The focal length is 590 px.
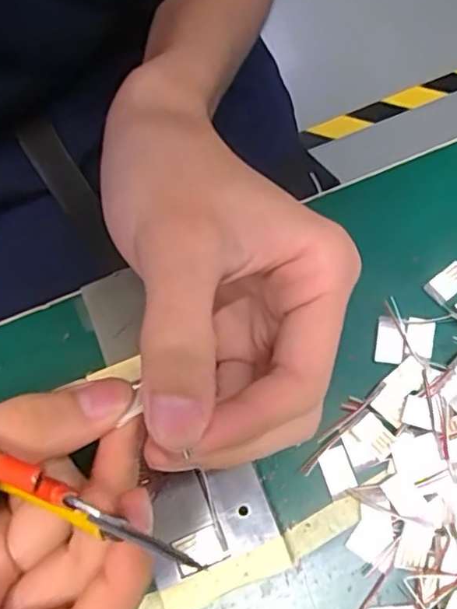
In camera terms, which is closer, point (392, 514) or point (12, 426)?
point (12, 426)

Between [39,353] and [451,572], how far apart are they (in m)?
0.190

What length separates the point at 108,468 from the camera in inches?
6.94

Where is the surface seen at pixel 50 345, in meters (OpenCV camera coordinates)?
(-0.074, 0.019, 0.265)

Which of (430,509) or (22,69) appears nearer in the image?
(430,509)

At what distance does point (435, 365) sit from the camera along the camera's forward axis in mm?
236

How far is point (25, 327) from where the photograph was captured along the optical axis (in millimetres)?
269

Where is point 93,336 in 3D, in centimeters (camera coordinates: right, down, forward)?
(-5.6, 1.5, 26.4)

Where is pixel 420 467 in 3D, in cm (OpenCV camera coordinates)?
(7.6, 6.4, 22.0)

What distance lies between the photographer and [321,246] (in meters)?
0.181

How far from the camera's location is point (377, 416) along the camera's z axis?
0.757 ft

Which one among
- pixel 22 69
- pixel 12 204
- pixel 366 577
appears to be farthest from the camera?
pixel 12 204

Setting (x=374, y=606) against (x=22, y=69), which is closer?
(x=374, y=606)

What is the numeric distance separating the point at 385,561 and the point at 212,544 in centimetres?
6.6

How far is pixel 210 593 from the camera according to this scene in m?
0.213

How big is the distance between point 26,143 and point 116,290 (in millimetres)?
167

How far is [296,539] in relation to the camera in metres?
0.225

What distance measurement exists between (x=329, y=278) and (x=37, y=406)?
91 millimetres

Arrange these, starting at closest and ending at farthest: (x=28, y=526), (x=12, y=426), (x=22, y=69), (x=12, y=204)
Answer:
(x=12, y=426) < (x=28, y=526) < (x=22, y=69) < (x=12, y=204)

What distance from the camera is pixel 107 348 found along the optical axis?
26.1 cm

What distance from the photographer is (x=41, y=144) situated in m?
0.389

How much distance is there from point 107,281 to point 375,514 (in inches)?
5.96

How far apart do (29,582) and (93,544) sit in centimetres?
2.2
